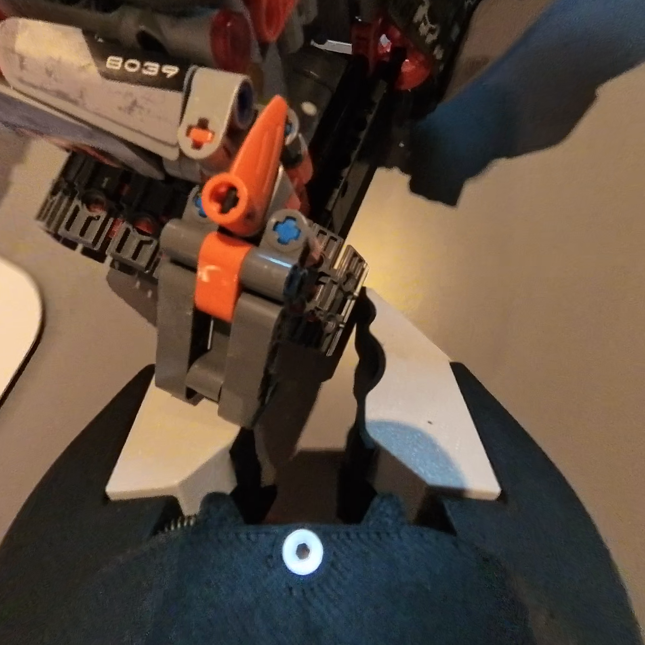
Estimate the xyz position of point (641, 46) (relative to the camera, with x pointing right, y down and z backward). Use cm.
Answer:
(15.1, -13.1, -16.7)

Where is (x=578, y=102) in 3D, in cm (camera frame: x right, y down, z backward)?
(12.1, -10.5, -16.4)

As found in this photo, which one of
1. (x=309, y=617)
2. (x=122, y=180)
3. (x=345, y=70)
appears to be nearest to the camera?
(x=309, y=617)

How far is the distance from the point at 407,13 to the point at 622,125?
0.122m

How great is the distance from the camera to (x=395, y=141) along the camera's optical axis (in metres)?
0.167

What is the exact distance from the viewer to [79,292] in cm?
16.4

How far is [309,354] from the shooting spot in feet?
0.499

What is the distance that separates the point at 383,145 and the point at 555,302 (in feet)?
0.358

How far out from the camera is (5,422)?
155 millimetres

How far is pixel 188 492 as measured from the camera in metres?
0.061

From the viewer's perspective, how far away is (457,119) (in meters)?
0.167

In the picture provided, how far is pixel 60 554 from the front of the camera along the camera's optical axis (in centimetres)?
4.9

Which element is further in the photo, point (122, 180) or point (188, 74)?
point (122, 180)

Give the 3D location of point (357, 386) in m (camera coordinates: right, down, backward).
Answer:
(0.015, 0.029, -0.148)

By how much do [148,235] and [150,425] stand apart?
5.0 cm

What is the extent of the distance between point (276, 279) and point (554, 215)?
0.518ft

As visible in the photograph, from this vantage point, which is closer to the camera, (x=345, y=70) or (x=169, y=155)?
(x=169, y=155)

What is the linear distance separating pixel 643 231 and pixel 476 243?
7.0 cm

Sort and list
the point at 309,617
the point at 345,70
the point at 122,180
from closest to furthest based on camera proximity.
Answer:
1. the point at 309,617
2. the point at 122,180
3. the point at 345,70

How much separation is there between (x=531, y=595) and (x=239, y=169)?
0.249 feet

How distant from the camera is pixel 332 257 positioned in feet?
0.354

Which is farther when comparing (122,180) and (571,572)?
(122,180)

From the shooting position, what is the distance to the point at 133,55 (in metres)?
0.056
